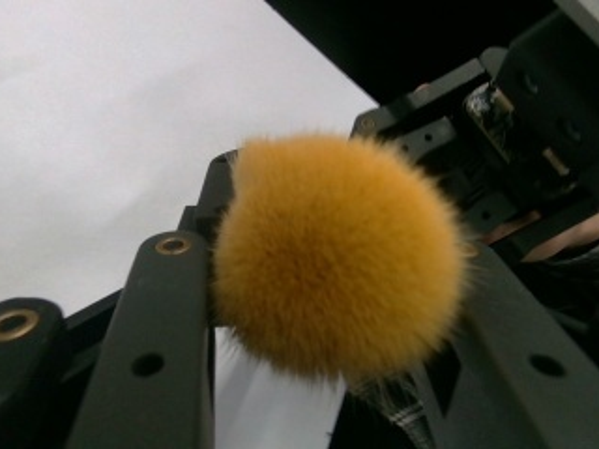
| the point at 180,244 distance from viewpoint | 86 mm |
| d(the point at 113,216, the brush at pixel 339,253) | 183 mm |
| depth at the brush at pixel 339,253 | 66 mm |
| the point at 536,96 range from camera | 147 mm |
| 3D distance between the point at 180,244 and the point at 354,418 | 210 mm |
